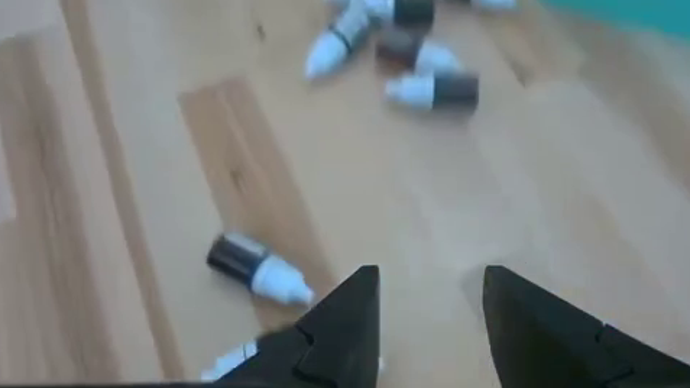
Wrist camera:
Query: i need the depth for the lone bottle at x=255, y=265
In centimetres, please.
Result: 20.4 centimetres
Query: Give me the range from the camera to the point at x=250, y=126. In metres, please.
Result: 0.253 metres
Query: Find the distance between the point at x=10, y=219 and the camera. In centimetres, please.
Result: 23.6 centimetres
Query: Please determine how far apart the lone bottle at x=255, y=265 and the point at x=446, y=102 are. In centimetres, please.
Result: 12.5 centimetres
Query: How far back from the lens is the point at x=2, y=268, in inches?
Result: 8.9 inches
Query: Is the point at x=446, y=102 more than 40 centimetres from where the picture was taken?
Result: no
